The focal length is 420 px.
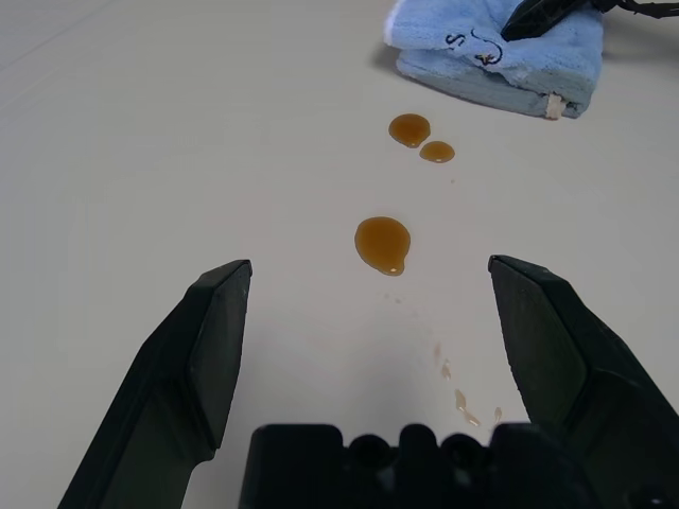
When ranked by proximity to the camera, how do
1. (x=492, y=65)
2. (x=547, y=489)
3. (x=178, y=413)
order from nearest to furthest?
(x=547, y=489) < (x=178, y=413) < (x=492, y=65)

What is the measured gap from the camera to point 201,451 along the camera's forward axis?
89 millimetres

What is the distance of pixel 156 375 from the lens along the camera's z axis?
79 mm

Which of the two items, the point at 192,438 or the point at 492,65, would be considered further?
the point at 492,65

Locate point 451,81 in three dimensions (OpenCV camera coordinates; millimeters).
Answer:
(92, -145, 347)

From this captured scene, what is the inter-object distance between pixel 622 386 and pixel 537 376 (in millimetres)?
24

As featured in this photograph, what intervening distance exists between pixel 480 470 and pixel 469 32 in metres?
0.36

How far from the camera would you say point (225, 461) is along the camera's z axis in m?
0.19

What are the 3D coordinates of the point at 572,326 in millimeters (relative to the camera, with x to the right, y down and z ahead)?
(47, 14, 85)

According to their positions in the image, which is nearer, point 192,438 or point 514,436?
point 514,436

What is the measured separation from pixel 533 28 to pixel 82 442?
42.5 cm

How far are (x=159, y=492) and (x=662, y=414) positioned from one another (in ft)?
0.28

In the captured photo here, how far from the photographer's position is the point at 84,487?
0.202 ft

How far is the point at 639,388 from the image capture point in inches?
2.76

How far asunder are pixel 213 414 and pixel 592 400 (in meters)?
0.07

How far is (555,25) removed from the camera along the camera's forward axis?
358 mm

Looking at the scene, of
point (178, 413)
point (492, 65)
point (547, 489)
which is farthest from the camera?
point (492, 65)

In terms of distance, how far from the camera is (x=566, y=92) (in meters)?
0.33

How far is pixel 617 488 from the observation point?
7.2 centimetres

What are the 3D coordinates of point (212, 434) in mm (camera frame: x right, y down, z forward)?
(-27, 38, 88)

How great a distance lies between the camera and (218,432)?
92 millimetres

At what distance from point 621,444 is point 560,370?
16 mm

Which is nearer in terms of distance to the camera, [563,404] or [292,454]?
[292,454]
